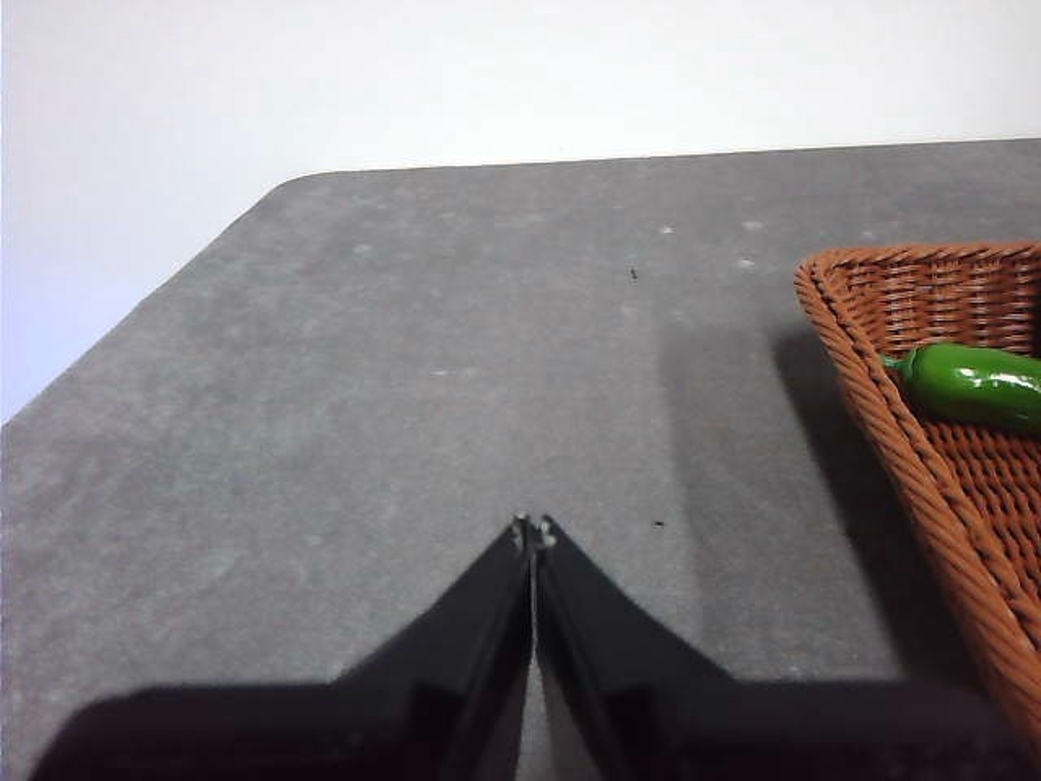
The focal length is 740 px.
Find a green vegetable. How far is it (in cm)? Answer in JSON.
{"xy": [966, 383], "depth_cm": 30.5}
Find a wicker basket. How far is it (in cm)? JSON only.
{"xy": [945, 308], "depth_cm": 36.2}
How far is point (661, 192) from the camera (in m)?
0.639
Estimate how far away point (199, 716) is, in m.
0.054
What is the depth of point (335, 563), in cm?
29.0
